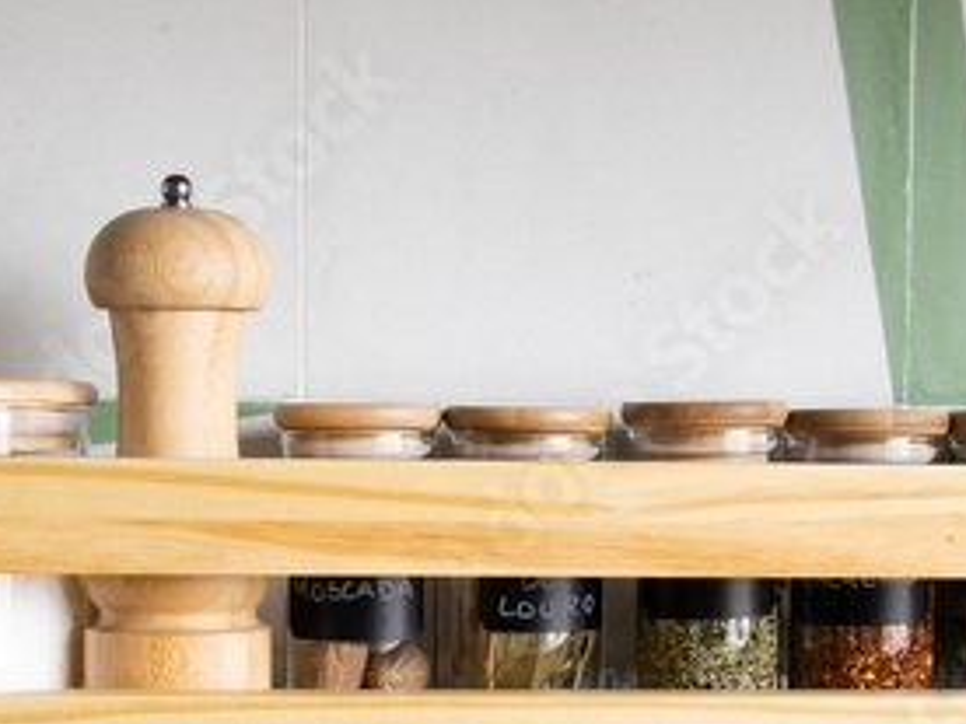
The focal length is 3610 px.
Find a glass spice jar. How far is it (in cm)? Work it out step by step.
Location: (705, 606)
Edge pixels: (701, 403), (708, 690)
Size in pixels = √((708 − 701)² + (690 − 403)²) = 287 px
Real size ≈ 9.3 cm
Depth = focal length × real size ÷ size in pixels = 3610 × 9.3 ÷ 287 = 117.0 cm
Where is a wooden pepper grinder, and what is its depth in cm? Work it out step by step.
Location: (176, 417)
Edge pixels: (176, 180), (180, 690)
Size in pixels = √((180 − 176)² + (690 − 180)²) = 510 px
Real size ≈ 16.0 cm
Depth = focal length × real size ÷ size in pixels = 3610 × 16.0 ÷ 510 = 113.3 cm
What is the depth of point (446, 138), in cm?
124.1
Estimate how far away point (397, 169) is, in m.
1.240
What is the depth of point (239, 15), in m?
1.231
